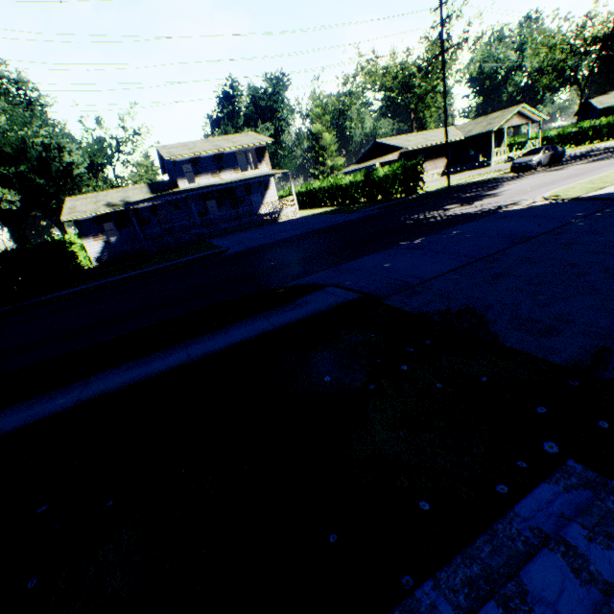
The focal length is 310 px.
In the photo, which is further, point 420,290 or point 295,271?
point 295,271

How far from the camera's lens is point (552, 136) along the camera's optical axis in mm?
45688

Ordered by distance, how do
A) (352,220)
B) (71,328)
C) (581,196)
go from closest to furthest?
(71,328)
(581,196)
(352,220)

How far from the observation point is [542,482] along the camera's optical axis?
2211mm

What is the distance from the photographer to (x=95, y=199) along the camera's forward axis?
31.1 meters

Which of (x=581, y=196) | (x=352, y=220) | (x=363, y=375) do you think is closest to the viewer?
(x=363, y=375)

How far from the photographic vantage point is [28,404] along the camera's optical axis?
205 inches

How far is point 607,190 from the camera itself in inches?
447

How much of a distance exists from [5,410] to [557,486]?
7527mm

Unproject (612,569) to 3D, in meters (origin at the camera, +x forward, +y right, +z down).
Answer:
(1.55, 1.55, 1.33)

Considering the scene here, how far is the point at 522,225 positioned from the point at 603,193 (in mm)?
4648

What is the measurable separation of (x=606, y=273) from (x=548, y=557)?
5789mm

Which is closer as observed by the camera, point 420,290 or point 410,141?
point 420,290

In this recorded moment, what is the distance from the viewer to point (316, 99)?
2557 inches

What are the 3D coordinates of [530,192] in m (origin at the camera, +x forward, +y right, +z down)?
(15.34, 11.14, -5.73)

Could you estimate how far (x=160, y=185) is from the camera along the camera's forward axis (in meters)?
33.6

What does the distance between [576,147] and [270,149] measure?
47864mm

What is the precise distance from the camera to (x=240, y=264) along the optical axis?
13602 millimetres

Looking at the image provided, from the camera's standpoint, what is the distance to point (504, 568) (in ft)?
5.93

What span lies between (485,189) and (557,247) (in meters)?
15.5

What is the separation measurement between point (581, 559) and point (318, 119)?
251 feet

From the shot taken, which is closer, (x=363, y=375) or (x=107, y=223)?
(x=363, y=375)

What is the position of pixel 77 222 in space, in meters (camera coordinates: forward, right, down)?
(28.52, -21.34, -7.89)
